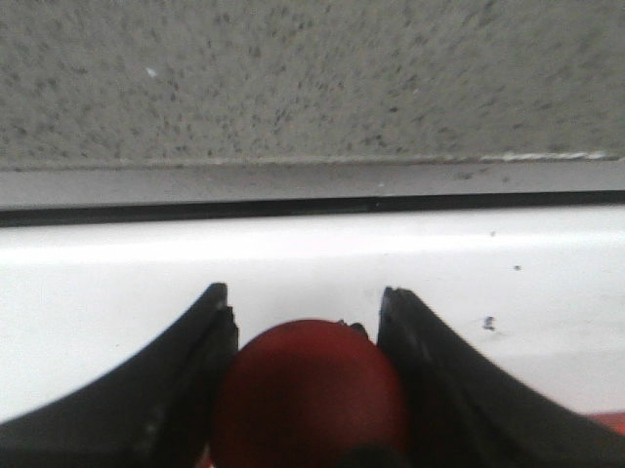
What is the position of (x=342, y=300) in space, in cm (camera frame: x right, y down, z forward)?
(1.5, 4.7, 25.5)

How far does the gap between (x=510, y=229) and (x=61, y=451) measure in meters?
0.256

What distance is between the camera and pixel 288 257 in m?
0.259

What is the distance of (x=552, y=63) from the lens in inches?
7.49

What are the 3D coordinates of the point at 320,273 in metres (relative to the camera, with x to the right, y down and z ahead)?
(0.004, 0.033, 0.258)

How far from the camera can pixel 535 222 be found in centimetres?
27.3

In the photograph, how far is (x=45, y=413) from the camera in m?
0.066

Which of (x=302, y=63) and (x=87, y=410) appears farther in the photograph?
(x=302, y=63)

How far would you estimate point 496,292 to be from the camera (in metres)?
0.260

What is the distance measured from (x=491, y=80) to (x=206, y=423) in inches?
6.24

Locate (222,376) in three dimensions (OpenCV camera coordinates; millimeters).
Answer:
(-20, 36, 105)

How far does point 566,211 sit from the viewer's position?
0.908 feet

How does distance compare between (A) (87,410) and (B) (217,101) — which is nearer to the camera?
(A) (87,410)

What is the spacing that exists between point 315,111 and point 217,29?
0.050 m

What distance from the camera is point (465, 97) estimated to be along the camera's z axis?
0.184 metres

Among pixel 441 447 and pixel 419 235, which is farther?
pixel 419 235

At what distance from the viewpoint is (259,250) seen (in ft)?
0.850

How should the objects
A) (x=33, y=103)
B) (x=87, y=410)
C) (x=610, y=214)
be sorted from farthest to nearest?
1. (x=610, y=214)
2. (x=33, y=103)
3. (x=87, y=410)

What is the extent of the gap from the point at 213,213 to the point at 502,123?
154 millimetres

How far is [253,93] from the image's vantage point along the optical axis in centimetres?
17.9

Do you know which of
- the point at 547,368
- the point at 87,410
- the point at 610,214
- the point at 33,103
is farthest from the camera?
the point at 610,214

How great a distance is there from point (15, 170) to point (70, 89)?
35mm

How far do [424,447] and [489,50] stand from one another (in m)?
0.154
